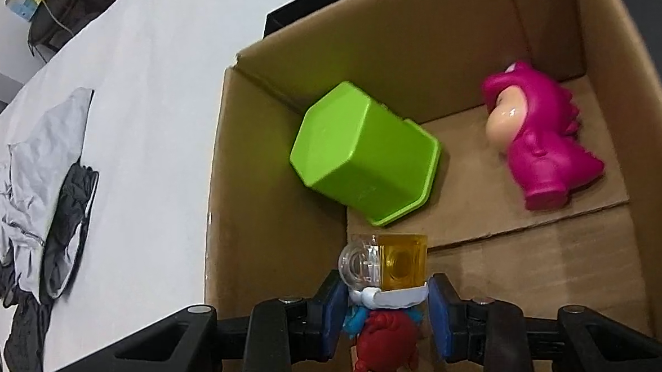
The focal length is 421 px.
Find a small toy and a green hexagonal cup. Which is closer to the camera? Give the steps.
Small toy: pixel (385, 333), depth ≈ 12.9 cm
Green hexagonal cup: pixel (365, 152), depth ≈ 16.8 cm
Compare the depths: 12.9 < 16.8
Closer to the camera: small toy
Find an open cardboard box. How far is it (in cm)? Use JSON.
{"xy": [653, 124], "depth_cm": 10.2}
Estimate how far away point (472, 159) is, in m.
0.201
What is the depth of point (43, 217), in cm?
38.5
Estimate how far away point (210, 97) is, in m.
0.334
